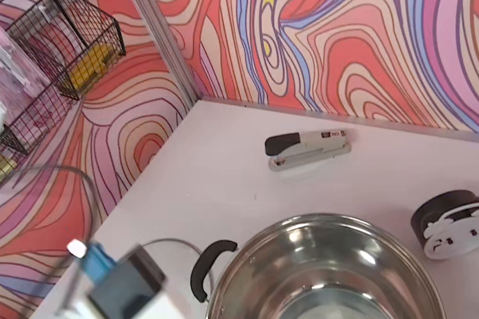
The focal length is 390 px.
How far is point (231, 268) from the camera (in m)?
0.521
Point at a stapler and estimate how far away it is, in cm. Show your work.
Location: (293, 149)
Endpoints: (268, 155), (347, 136)
Size in pixels = sqrt((347 - 268)^2 + (155 - 136)^2) = 81 px
Real size ≈ 14.6 cm
Distance from the camera = focal length * real size / size in pixels = 390 * 14.6 / 81 = 70.3 cm
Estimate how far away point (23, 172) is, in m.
0.744
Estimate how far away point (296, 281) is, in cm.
56.5
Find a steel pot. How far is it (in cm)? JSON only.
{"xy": [323, 312], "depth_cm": 54.5}
